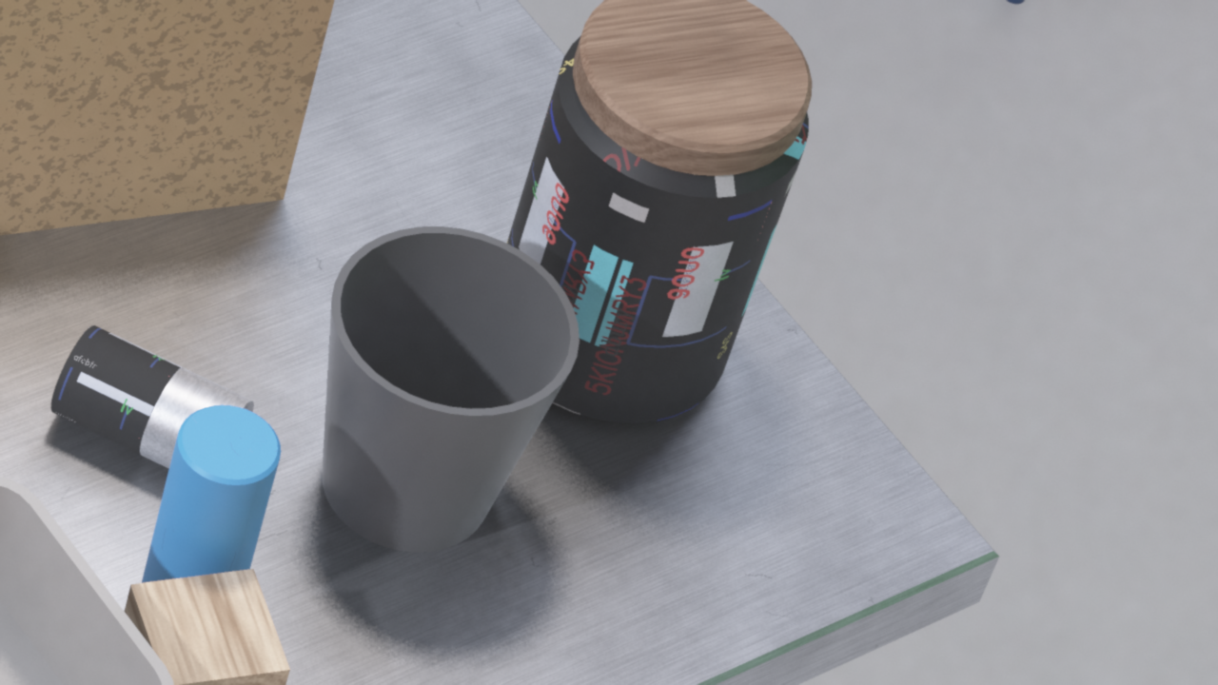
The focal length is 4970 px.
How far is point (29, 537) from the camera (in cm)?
160.4
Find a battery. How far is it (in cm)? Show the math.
Location: (132, 394)
Edges: (129, 448), (171, 361)
Apparent size = sqrt((171 - 129)**2 + (448 - 361)**2) = 97 px
Physical size ~ 3.2 cm
Distance from the camera = focal length * physical size / apparent size = 4970 * 3.2 / 97 = 164.0 cm
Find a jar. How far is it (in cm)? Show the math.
Location: (662, 193)
Edges: (530, 166), (771, 240)
Apparent size = sqrt((771 - 530)**2 + (240 - 166)**2) = 252 px
Physical size ~ 8.7 cm
Distance from the camera = focal length * physical size / apparent size = 4970 * 8.7 / 252 = 171.6 cm
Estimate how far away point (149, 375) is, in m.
1.677
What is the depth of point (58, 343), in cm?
172.2
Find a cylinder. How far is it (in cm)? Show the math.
Location: (214, 495)
Edges: (196, 575), (238, 407)
Apparent size = sqrt((238 - 196)**2 + (575 - 407)**2) = 173 px
Physical size ~ 5.8 cm
Distance from the camera = focal length * physical size / apparent size = 4970 * 5.8 / 173 = 166.6 cm
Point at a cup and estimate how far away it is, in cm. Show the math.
Location: (443, 350)
Edges: (340, 518), (502, 241)
Apparent size = sqrt((502 - 340)**2 + (518 - 241)**2) = 321 px
Physical size ~ 11.0 cm
Distance from the camera = focal length * physical size / apparent size = 4970 * 11.0 / 321 = 170.3 cm
